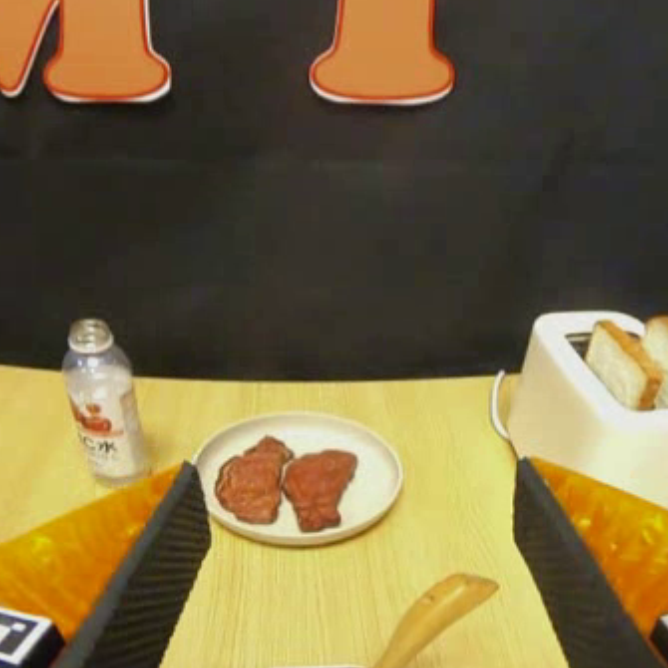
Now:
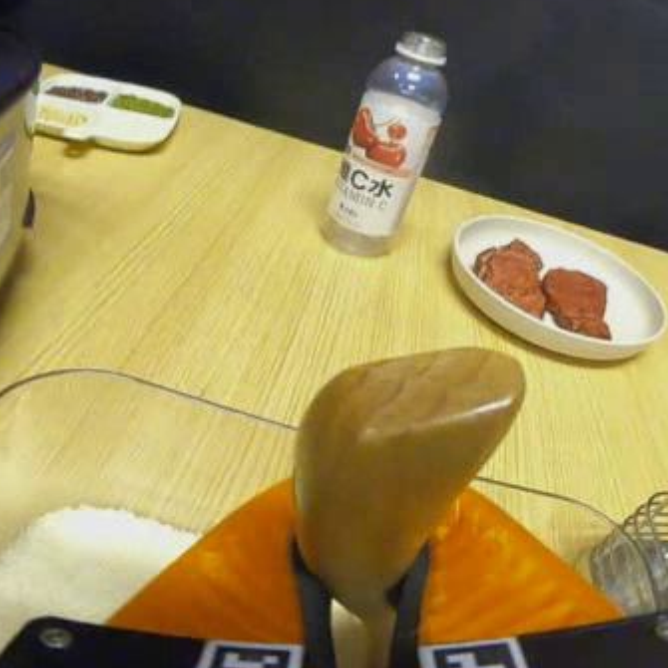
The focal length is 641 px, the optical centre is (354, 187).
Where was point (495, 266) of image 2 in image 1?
[234, 476]
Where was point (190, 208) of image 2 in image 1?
out of view
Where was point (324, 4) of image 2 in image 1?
[60, 250]
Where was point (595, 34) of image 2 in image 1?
[300, 211]
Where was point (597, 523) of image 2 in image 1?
out of view
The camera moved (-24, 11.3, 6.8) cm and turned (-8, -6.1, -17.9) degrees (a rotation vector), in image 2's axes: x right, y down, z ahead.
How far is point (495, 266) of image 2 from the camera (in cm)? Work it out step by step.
Match in image 1: (234, 476)
Lens distortion: too large to triangulate
Depth by eye ~ 51.6 cm
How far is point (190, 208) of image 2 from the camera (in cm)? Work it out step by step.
Match in image 1: out of view, so can't triangulate
Depth by eye ~ 51.7 cm
